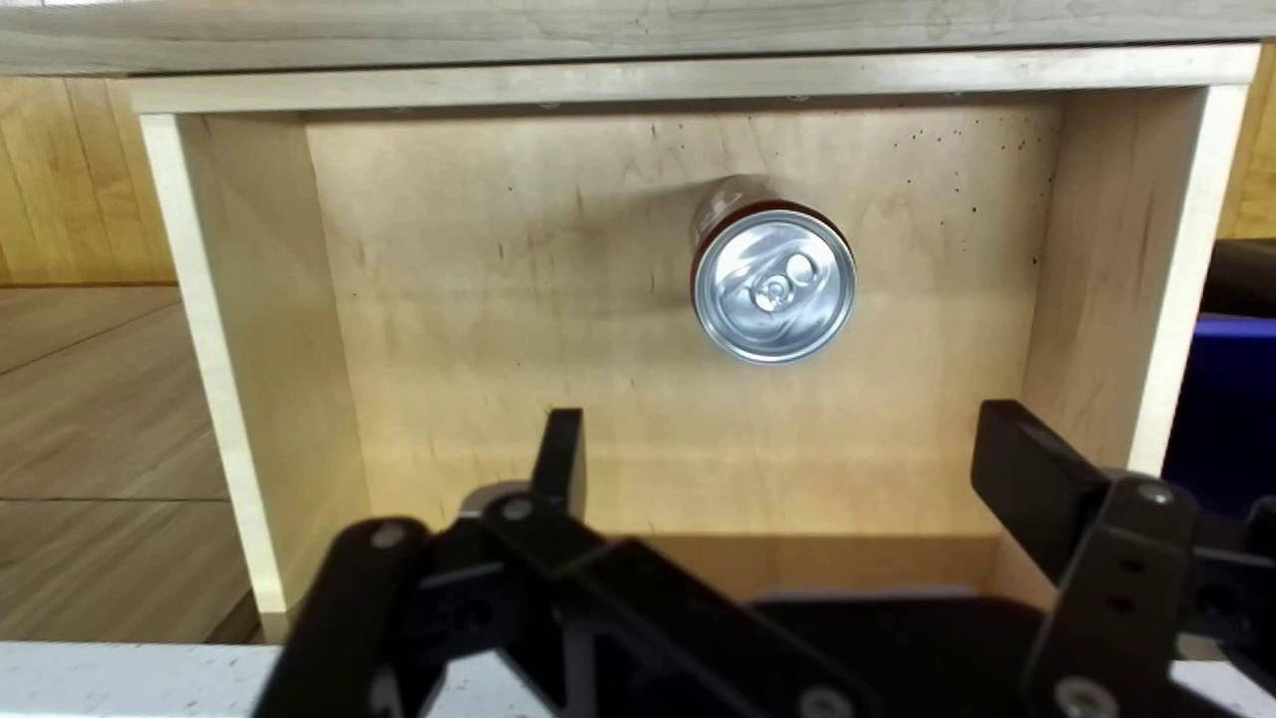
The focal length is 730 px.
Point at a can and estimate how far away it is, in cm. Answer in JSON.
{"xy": [773, 265], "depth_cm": 24.3}
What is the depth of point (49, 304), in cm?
92.1
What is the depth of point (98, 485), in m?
0.471
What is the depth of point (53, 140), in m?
1.060
